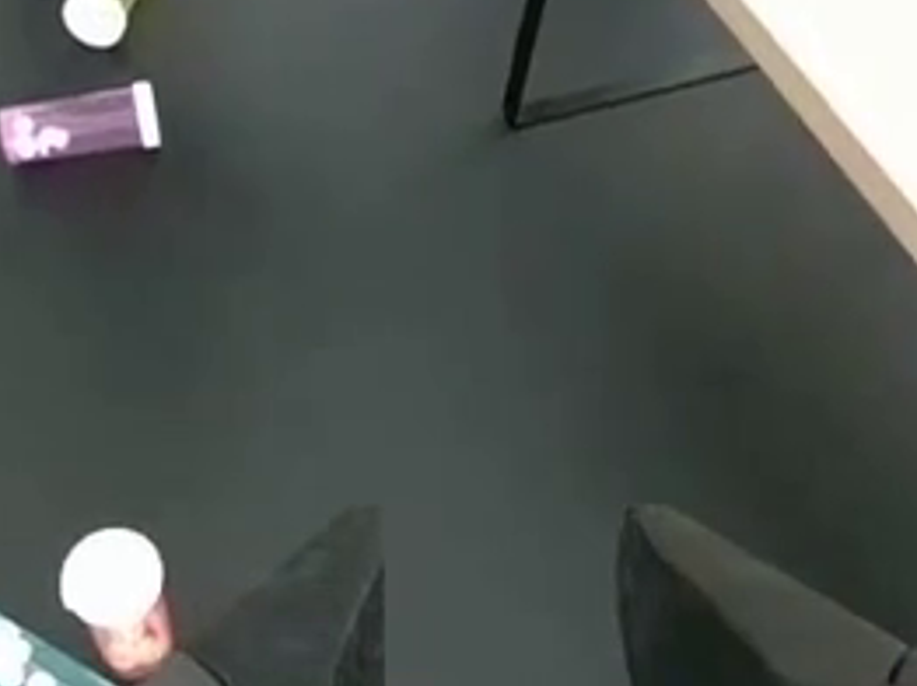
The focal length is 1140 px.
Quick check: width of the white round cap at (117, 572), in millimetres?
roughly 28 mm
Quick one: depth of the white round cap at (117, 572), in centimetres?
roughly 31.2 cm
